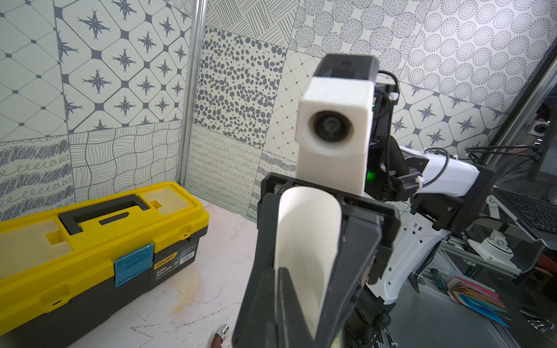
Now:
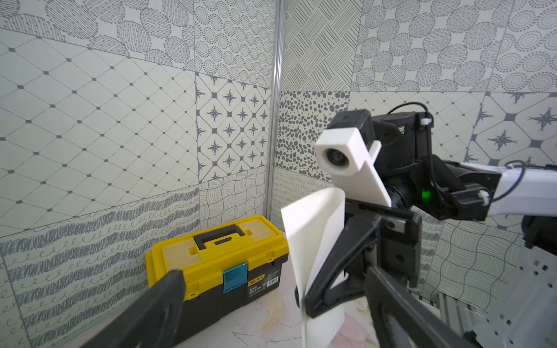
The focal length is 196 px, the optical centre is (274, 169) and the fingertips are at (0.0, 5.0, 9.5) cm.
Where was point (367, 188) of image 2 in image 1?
[345, 173]
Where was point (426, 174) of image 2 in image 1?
[377, 155]
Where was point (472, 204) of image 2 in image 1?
[410, 189]
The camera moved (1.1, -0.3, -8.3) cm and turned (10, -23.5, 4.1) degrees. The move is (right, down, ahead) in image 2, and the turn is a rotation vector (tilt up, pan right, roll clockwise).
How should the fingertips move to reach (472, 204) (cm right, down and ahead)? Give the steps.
Match in image 1: (410, 189)
Lens distortion: small
Without the rotation = (410, 189) rotated by (-10, 23.5, -4.1) degrees = (607, 227)
Parallax in x = 607 − 472 = 135 px
Pixels from centre = 607 − 274 = 333 px
Depth = (focal length × move right − pixels from centre × move ahead) / parallax = (196 × 1.1 − 333 × (-8.3)) / 135 = (215.6 − (-2763.9)) / 135 = 2979.5 / 135 = 22.1 cm
Right of the camera ≈ 22.4 cm
Down from the camera ≈ 3.8 cm
Offset = (right, down, depth) − fingertips = (22.4, 3.8, 22.1) − (0.0, 5.0, 9.5) = (22.4, -1.2, 12.6) cm
Between the fingers? no
